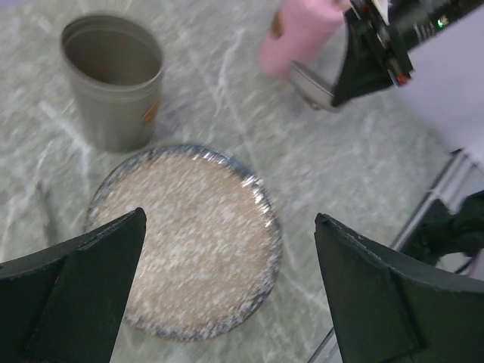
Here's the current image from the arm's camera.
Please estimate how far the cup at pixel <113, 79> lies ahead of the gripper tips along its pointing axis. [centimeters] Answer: approx. 30.1 centimeters
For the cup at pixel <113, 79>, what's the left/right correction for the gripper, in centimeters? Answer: left: 18.1 centimeters
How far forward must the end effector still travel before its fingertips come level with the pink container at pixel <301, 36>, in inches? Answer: approx. 16.7 inches
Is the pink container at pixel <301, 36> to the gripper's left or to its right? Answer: right
